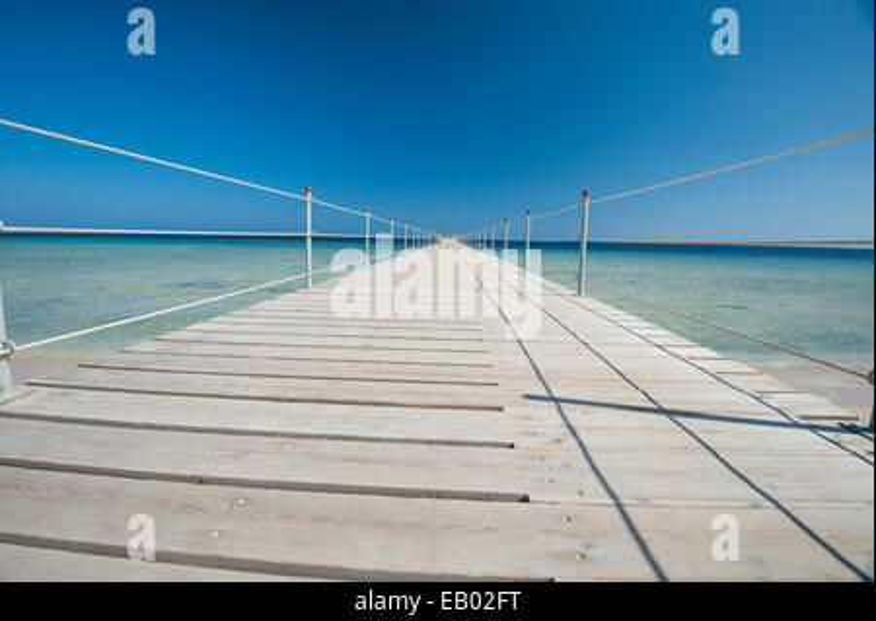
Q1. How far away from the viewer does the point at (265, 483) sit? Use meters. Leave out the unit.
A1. 1.48

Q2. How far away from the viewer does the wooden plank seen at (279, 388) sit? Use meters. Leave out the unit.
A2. 2.06

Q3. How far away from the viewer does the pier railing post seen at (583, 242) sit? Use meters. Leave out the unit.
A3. 4.20

